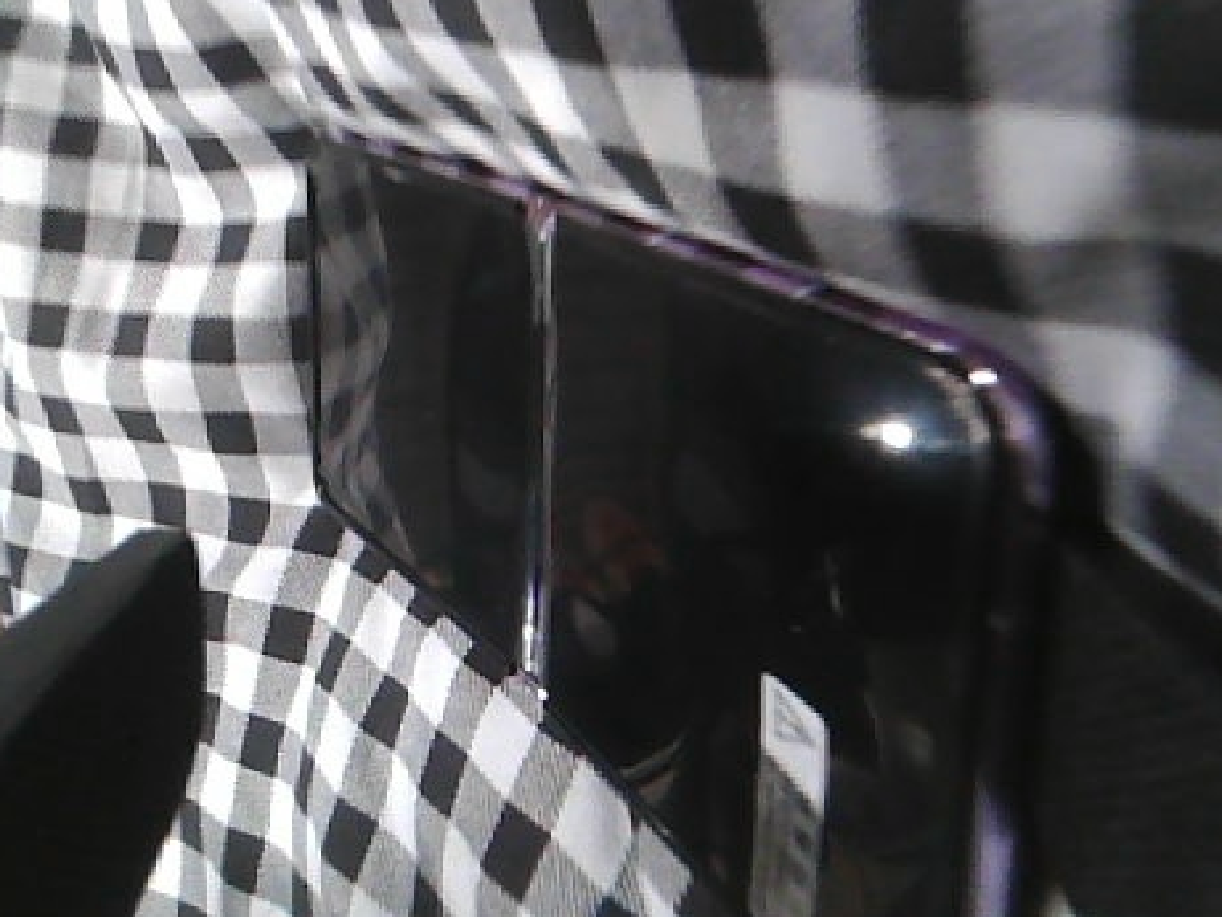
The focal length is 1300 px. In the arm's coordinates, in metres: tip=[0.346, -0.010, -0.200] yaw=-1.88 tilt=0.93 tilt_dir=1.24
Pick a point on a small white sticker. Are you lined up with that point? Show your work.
Small white sticker: pixel (788, 759)
Spot straight below the gripper: (787, 554)
Gap right in the image ≈ 0.003 m
Gap up in the image ≈ -0.023 m
Image right, in the arm's axes = (cos(yaw), sin(yaw)) = (cos(-1.88), sin(-1.88)) = (-0.304, -0.953)
Image up, in the arm's axes = (-sin(yaw), cos(yaw)) = (0.953, -0.304)
Move = gap right × image right + gap up × image up = 0.003 × (-0.304, -0.953) + (-0.023) × (0.953, -0.304) = (-0.023, 0.004) m
New position = tip + move = (0.346, -0.010) + (-0.023, 0.004) = (0.323, -0.006) m
Distance to move = √((-0.023)² + 0.004²) = 0.023 m
Lined up (within 0.02 m)? 0.023 ≥ 0.02, so no
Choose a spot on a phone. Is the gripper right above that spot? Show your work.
Phone: pixel (746, 576)
Spot straight below the gripper: (787, 554)
Gap right in the image ≈ -0.006 m
Gap up in the image ≈ -0.006 m
Image right, in the arm's axes = (cos(yaw), sin(yaw)) = (cos(-1.88), sin(-1.88)) = (-0.304, -0.953)
Image up, in the arm's axes = (-sin(yaw), cos(yaw)) = (0.953, -0.304)
Move = gap right × image right + gap up × image up = -0.006 × (-0.304, -0.953) + (-0.006) × (0.953, -0.304) = (-0.004, 0.008) m
New position = tip + move = (0.346, -0.010) + (-0.004, 0.008) = (0.342, -0.002) m
Distance to move = √((-0.004)² + 0.008²) = 0.009 m
Lined up (within 0.02 m)? 0.009 < 0.02, so yes
